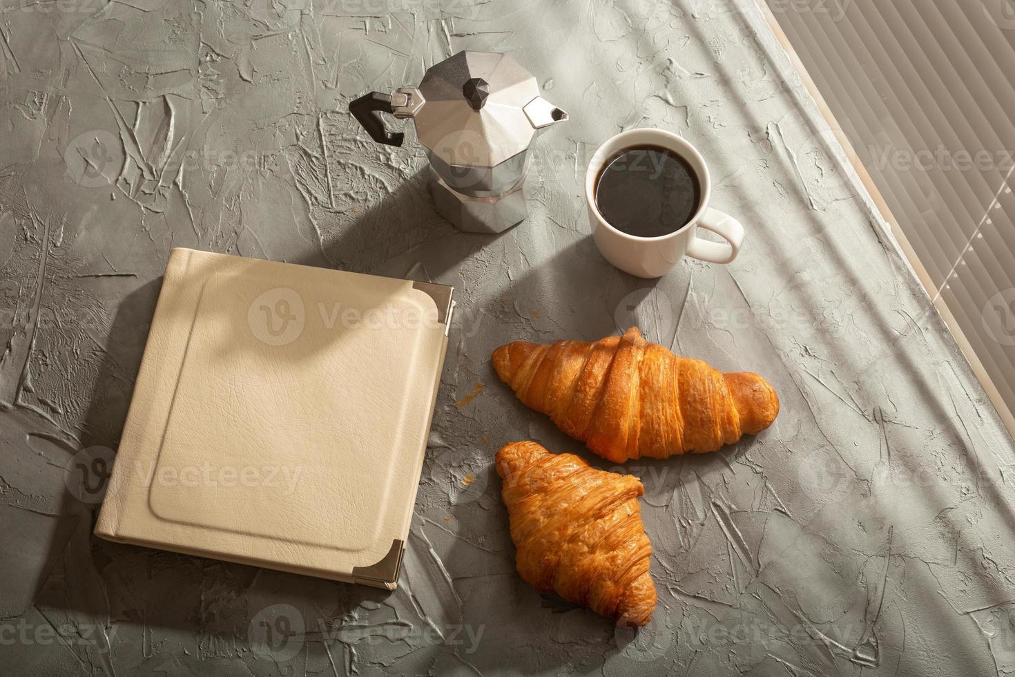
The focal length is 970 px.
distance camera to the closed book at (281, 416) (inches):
24.3
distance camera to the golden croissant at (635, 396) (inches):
23.8
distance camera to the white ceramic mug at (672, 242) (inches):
23.0
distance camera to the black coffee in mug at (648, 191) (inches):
23.6
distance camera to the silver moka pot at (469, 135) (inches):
22.1
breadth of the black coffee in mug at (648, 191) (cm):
6.5
